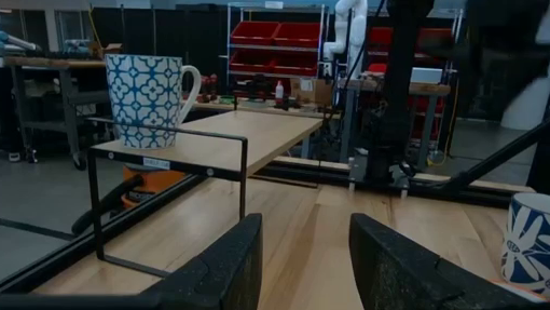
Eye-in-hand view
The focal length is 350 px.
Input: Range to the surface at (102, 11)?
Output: about 4.19 metres
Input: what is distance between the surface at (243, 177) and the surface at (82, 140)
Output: about 3.72 metres
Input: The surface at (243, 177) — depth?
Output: about 0.35 metres
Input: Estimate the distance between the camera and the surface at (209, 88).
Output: about 3.20 metres
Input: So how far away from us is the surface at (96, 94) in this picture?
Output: about 3.41 metres
